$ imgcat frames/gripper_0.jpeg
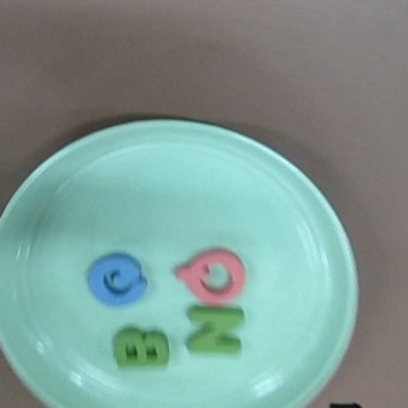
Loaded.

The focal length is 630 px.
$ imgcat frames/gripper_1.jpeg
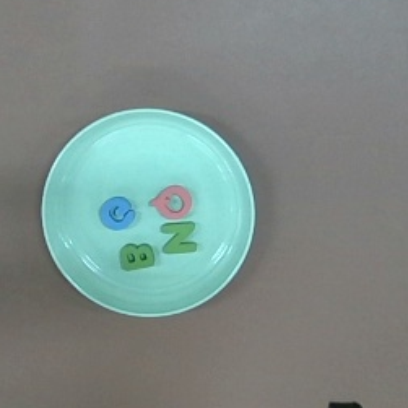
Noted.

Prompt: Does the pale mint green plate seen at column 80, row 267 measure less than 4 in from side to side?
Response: nope

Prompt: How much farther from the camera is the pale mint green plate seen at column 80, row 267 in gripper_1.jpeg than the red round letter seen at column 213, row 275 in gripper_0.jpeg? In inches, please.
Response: 10.0 in

